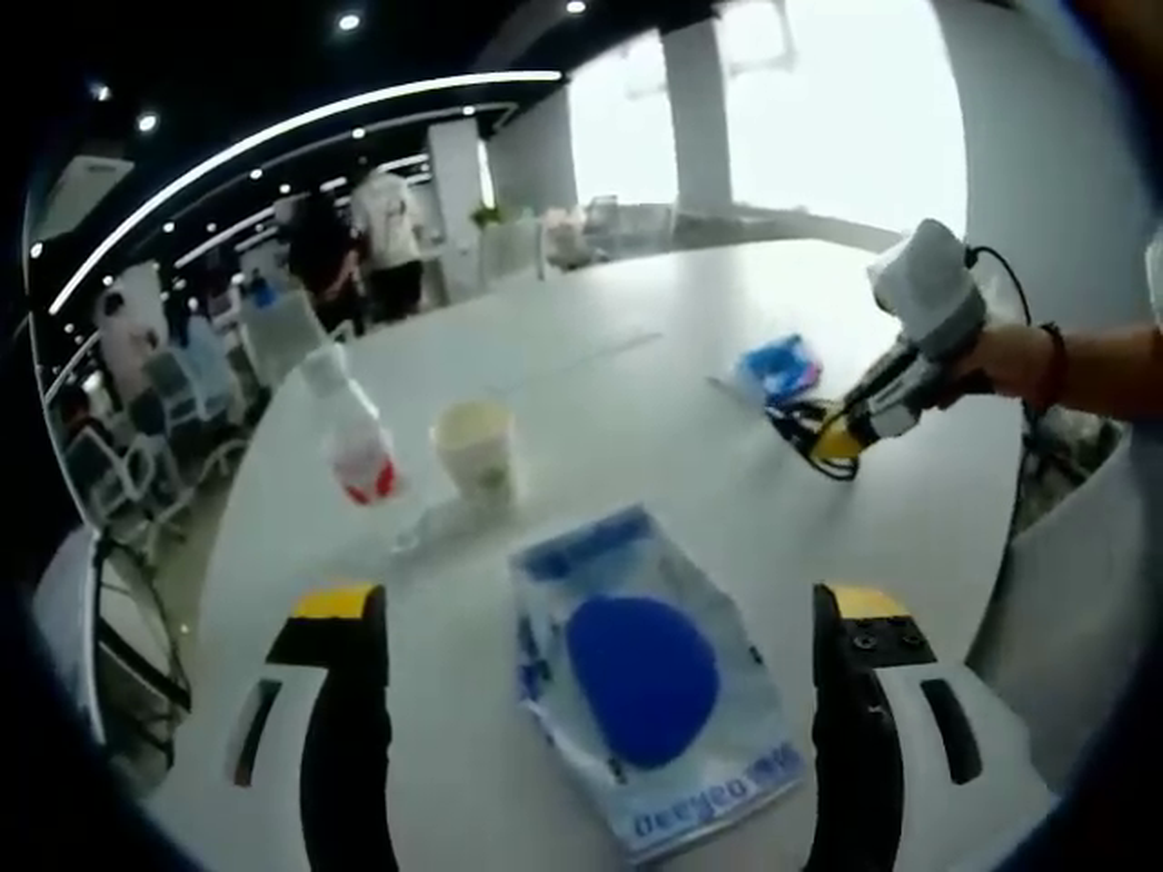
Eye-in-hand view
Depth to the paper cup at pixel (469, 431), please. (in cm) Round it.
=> 31 cm or so.
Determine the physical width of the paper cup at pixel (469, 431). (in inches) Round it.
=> 2 in
